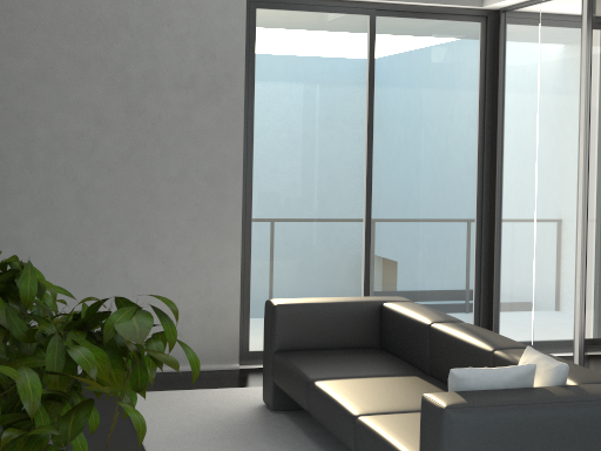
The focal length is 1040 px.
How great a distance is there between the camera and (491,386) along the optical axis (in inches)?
162

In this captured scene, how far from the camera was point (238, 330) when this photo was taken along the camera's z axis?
297 inches

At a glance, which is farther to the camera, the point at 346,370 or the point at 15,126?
the point at 15,126

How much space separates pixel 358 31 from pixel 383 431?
3.97m

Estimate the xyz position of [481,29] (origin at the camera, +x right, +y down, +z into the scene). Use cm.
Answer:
(141, -152, 802)

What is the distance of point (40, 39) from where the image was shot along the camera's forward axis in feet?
23.0

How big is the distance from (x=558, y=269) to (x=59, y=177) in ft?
11.4

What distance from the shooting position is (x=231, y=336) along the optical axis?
7.53 m

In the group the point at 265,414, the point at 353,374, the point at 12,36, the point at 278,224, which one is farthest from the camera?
the point at 278,224

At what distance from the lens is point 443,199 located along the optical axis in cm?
804

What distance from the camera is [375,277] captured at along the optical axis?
7.94 m

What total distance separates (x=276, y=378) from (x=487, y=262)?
266 cm

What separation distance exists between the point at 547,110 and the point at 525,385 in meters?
3.50

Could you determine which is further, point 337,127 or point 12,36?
point 337,127

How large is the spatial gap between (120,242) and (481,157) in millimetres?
2871

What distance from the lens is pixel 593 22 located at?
667 cm

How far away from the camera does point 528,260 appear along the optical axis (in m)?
7.56

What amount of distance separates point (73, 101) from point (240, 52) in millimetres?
1222

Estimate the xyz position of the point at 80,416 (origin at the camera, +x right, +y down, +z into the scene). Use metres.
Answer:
(-0.22, 0.19, 1.05)

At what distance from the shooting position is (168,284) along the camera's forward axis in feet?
24.2

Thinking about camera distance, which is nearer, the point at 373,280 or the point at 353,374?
the point at 353,374

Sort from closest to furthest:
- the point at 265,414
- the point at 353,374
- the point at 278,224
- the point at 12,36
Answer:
the point at 353,374, the point at 265,414, the point at 12,36, the point at 278,224

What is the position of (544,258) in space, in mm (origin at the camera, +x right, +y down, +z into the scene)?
(1714, 233, 7342)
